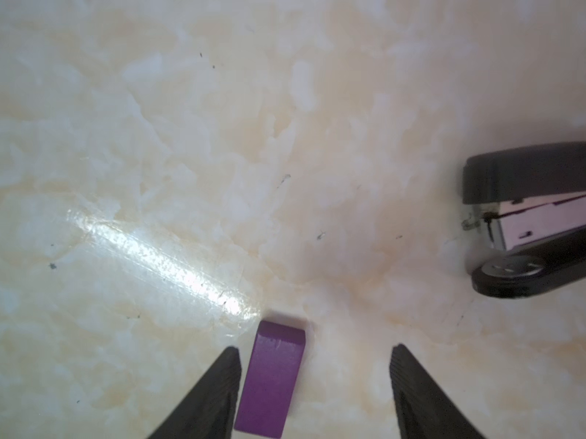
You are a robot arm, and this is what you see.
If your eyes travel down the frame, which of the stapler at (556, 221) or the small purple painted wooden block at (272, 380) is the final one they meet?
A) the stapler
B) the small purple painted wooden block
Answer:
B)
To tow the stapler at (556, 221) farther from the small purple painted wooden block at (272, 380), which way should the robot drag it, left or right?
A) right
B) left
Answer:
A)
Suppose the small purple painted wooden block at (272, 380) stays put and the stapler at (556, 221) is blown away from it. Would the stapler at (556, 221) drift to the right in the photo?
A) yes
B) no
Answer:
A)
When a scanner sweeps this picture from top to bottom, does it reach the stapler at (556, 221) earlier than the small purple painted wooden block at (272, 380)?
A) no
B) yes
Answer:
B)
